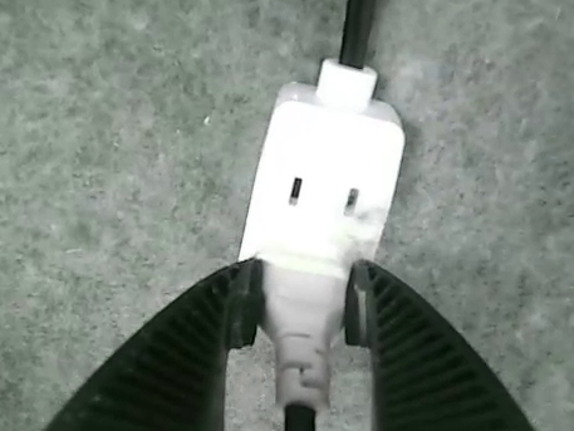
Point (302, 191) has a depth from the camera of 11.9 centimetres.
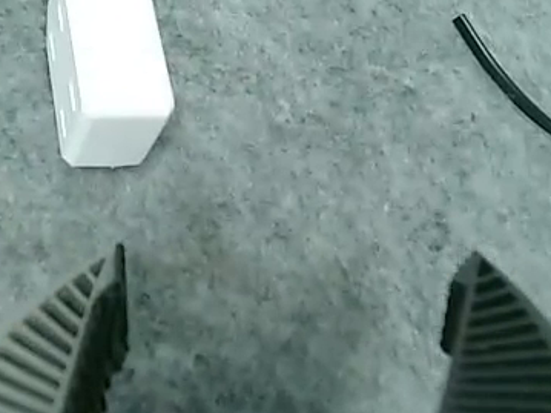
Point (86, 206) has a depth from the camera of 16.8 centimetres.
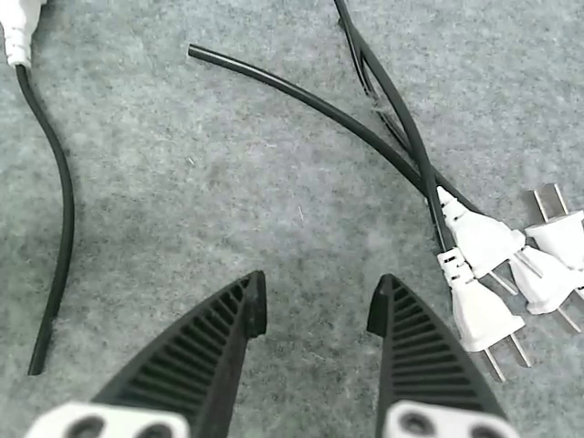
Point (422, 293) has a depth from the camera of 17.2 centimetres.
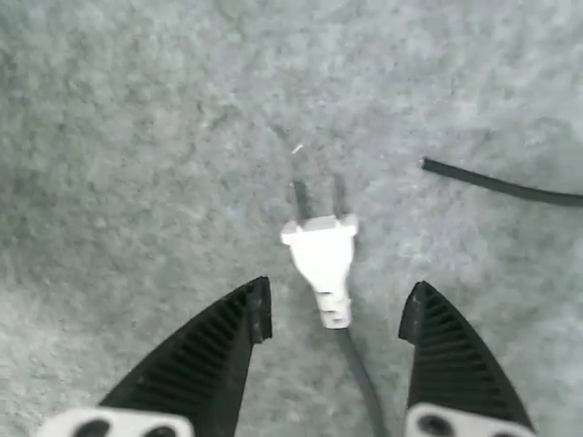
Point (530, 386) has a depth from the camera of 16.5 centimetres.
